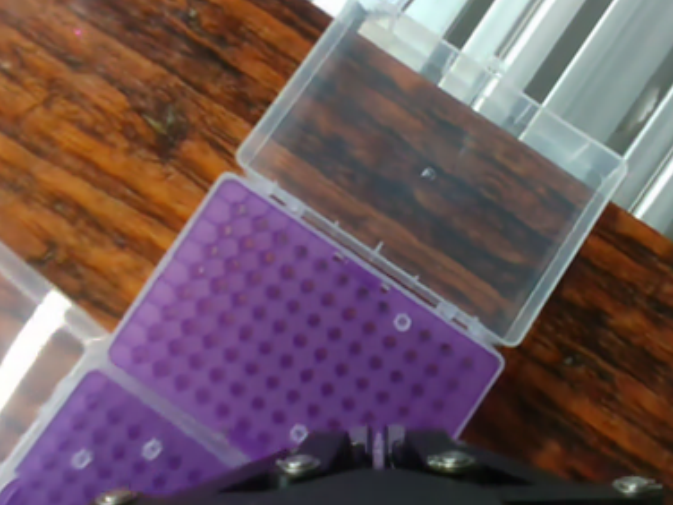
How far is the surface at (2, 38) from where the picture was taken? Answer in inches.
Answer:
13.4 inches
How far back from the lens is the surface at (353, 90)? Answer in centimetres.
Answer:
32.9 centimetres
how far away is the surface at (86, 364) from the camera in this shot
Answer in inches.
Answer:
12.0 inches
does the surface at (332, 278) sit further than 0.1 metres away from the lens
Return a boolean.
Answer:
true
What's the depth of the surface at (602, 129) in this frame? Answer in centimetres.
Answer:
32.4 centimetres
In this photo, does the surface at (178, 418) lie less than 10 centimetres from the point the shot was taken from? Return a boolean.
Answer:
false
